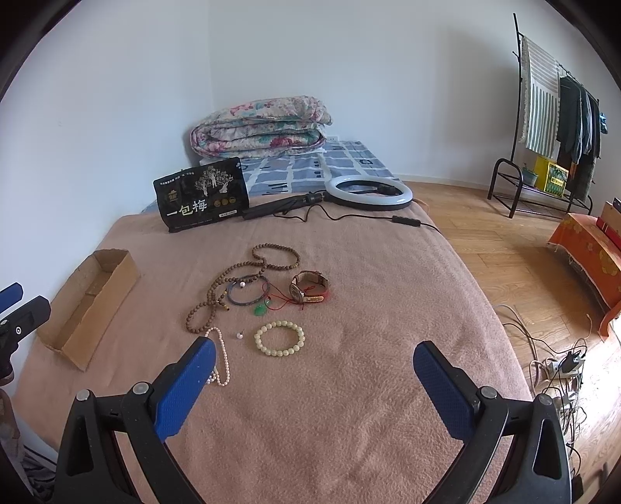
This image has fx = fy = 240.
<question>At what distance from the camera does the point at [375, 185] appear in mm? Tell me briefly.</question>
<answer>725 millimetres, roughly.</answer>
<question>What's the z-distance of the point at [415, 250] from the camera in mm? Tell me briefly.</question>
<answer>The camera is 435 millimetres from the point at [415, 250].</answer>
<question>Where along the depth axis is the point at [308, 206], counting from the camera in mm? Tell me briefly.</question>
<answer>Roughly 608 millimetres from the viewpoint.</answer>
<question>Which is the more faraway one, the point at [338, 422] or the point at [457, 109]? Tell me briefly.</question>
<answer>The point at [457, 109] is more distant.</answer>
